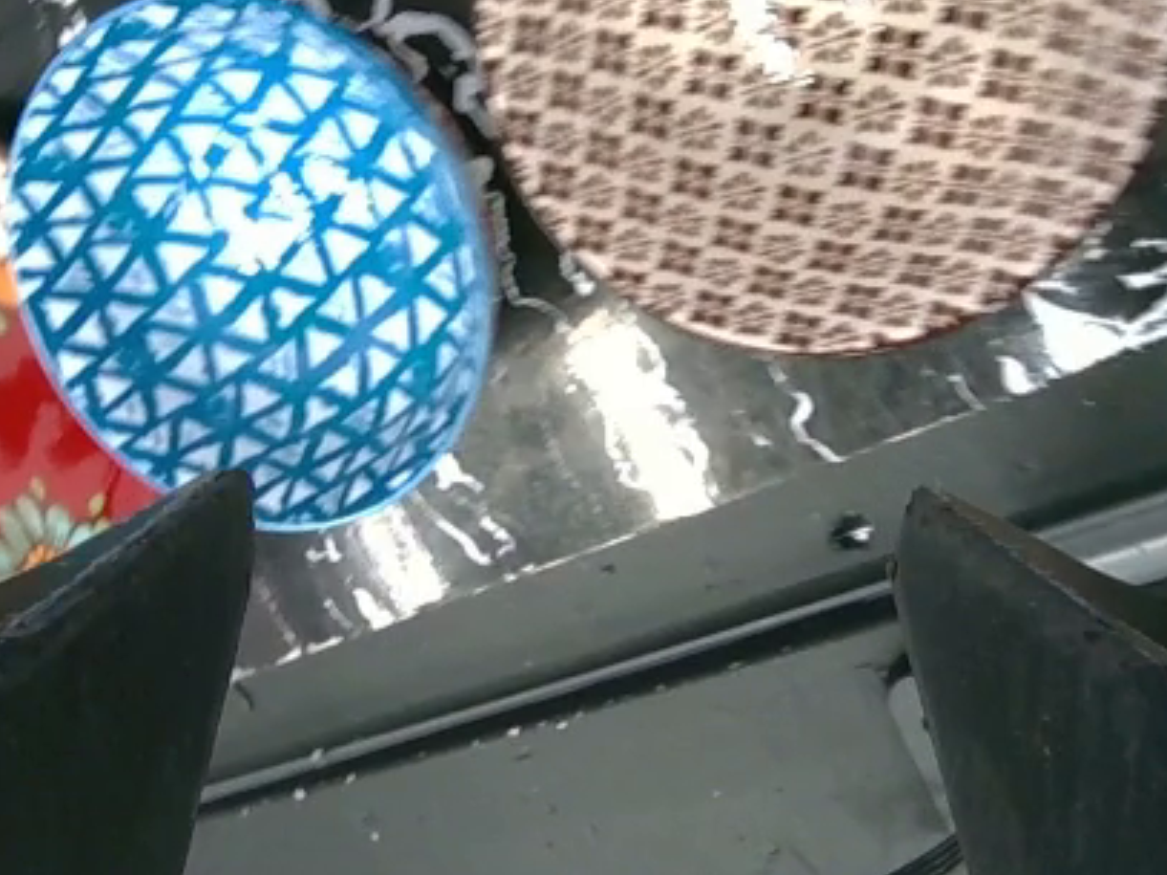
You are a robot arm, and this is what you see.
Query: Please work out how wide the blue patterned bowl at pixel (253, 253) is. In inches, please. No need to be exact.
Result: I'd put it at 5 in.
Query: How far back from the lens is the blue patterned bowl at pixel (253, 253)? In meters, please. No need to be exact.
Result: The depth is 0.26 m.
